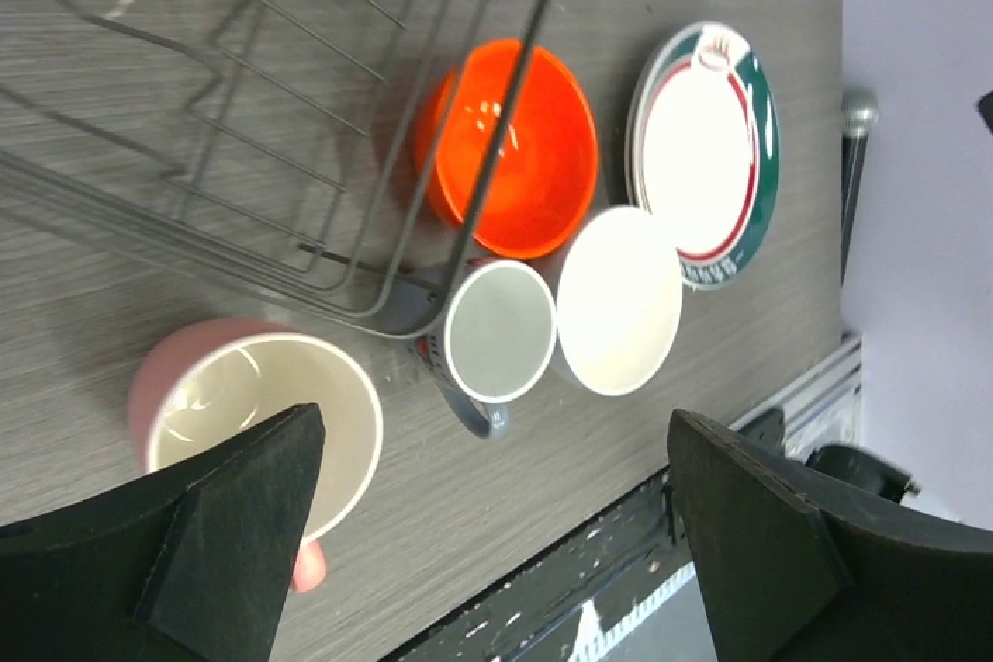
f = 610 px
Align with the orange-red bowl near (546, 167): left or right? In the photo, the orange-red bowl near (546, 167) is found to the right of the gripper.
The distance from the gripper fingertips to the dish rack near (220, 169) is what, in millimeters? From the fingertips, the distance to the dish rack near (220, 169) comes to 210 mm.
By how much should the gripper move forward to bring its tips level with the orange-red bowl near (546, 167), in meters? The axial distance from the jaws to the orange-red bowl near (546, 167) is 0.227 m.
